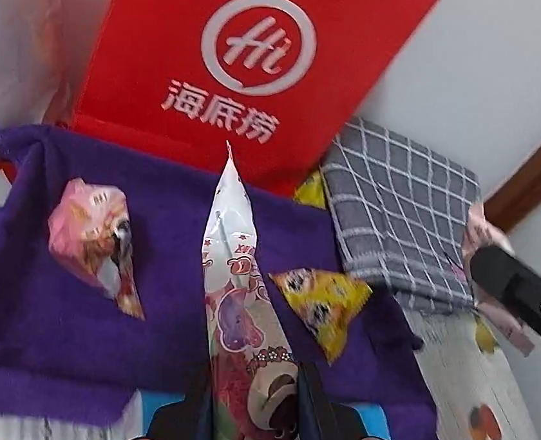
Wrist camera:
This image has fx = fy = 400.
Question: The point at [339, 346] is how far from the camera? Report lengths in mm.
Answer: 294 millimeters

Question: The point at [357, 357] is how far from the camera? Report lengths in mm.
Answer: 323 millimeters

Question: The point at [18, 87] is how far from the camera? Report lengths in mm.
Answer: 241 millimeters

Question: The point at [388, 379] is how far from the camera? Report lengths in mm.
Answer: 309 millimeters

Question: The point at [531, 233] is how far from the camera? Report lengths in mm.
Answer: 627 millimeters

